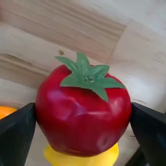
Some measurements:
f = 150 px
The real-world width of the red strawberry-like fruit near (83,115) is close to 0.062 m.
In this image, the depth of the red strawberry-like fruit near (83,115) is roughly 0.085 m.
